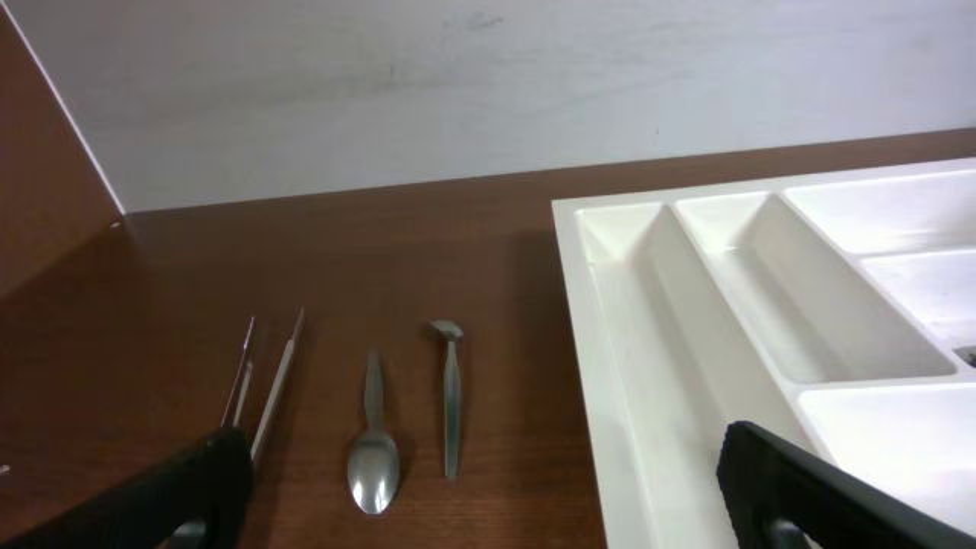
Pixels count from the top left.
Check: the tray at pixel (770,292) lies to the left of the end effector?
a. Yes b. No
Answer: b
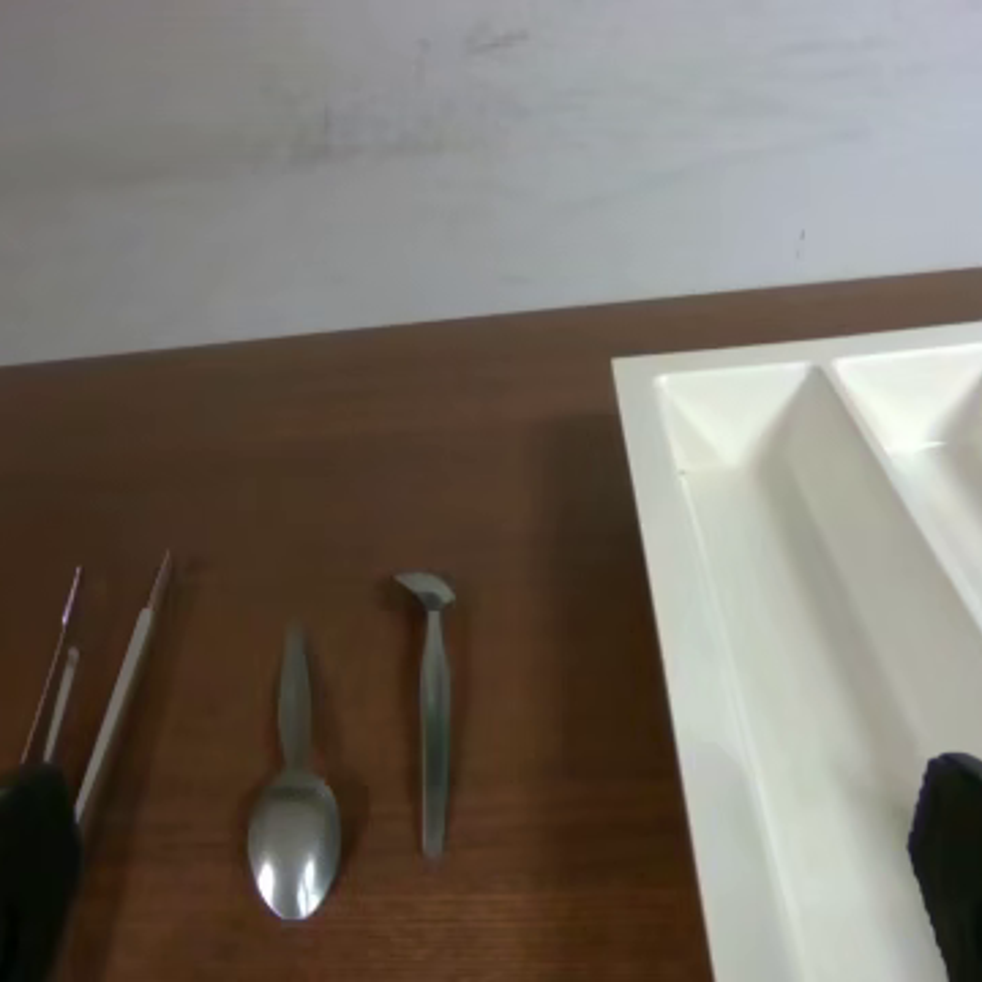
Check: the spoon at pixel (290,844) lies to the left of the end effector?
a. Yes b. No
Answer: a
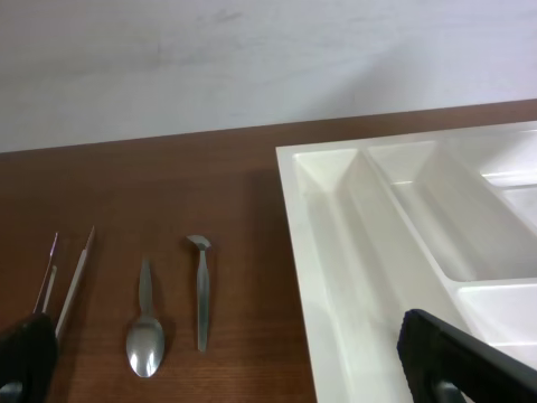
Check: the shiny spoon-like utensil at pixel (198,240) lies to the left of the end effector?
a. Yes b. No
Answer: a
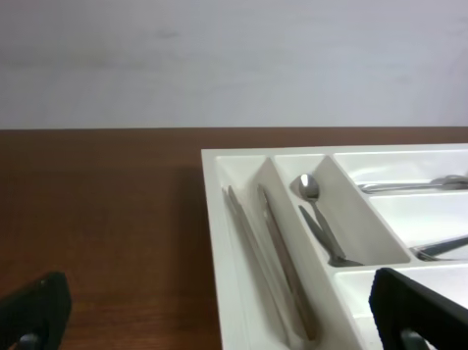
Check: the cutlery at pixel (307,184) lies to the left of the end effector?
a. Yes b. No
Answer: b
